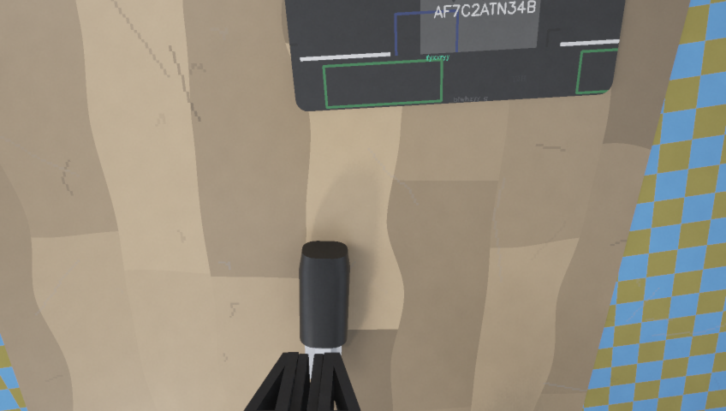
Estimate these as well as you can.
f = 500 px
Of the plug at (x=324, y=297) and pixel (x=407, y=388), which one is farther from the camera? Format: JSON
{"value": "pixel (x=407, y=388)"}

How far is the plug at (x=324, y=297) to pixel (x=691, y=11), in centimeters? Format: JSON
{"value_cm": 12.5}

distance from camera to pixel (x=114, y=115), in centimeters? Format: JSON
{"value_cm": 13.6}

